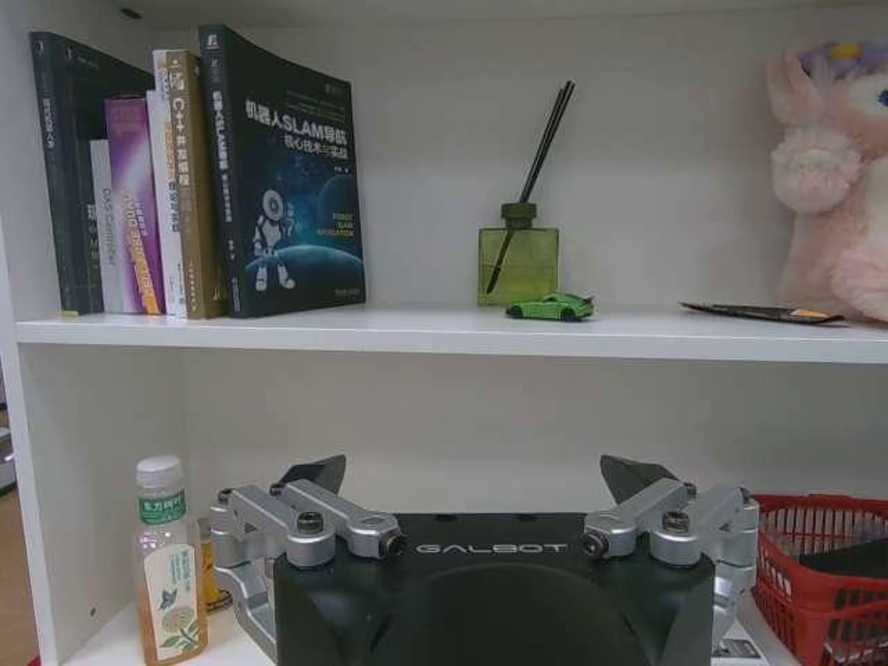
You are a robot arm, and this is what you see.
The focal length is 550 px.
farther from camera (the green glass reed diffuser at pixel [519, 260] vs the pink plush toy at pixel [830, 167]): the green glass reed diffuser
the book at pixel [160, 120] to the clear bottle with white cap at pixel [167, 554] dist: 15.9 inches
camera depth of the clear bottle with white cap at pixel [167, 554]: 20.3 inches
